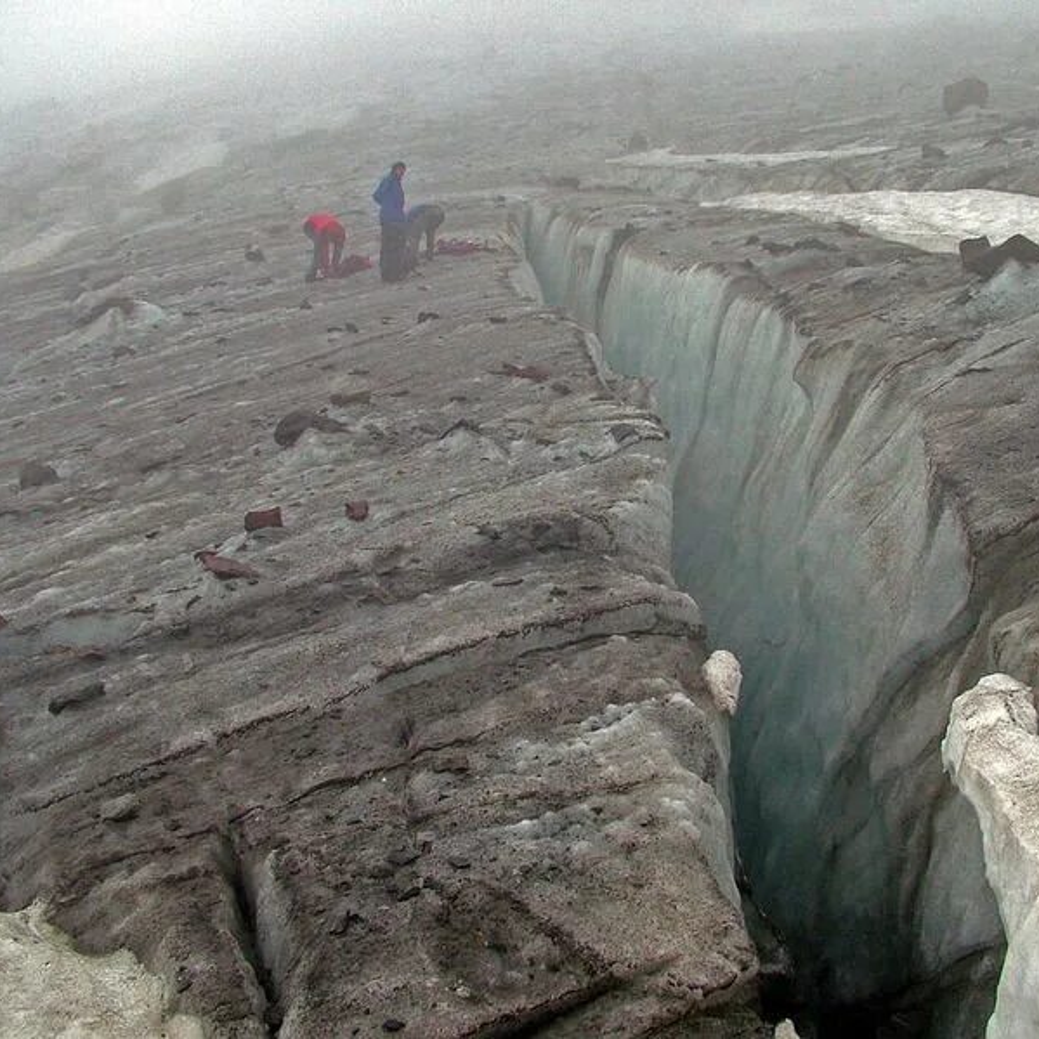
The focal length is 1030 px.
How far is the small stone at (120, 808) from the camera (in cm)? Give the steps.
Edge pixels: (99, 817), (140, 801)
Actual span: about 23.9 cm
Span in pixels = sqrt((140 - 99)^2 + (817 - 801)^2) = 44 px
Distance = focal length * actual span / span in pixels = 1030 * 23.9 / 44 = 559.5 cm
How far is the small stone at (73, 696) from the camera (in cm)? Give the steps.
Edge pixels: (47, 708), (105, 688)
Actual span: about 38.9 cm
Span in pixels = sqrt((105 - 47)^2 + (708 - 688)^2) = 61 px
Distance = focal length * actual span / span in pixels = 1030 * 38.9 / 61 = 656.8 cm
